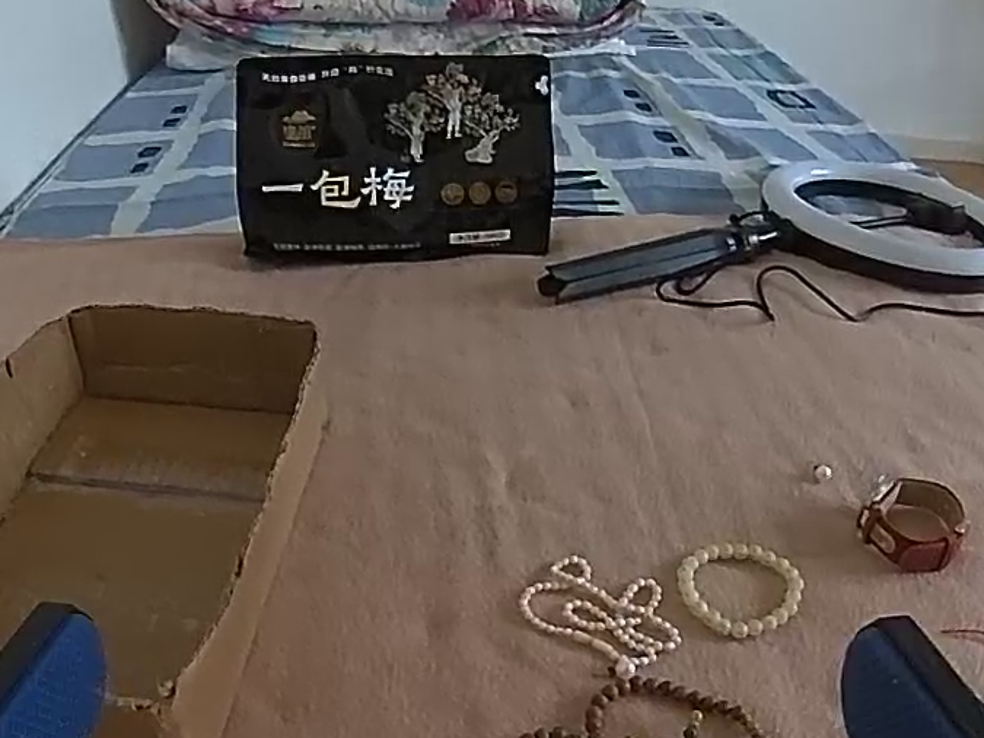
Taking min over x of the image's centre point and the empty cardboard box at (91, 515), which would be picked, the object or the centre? the object
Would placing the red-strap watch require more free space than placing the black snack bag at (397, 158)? no
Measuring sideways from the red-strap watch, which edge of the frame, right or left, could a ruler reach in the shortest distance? right
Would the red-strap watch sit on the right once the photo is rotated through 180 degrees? no
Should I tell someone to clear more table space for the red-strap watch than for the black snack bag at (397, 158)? no
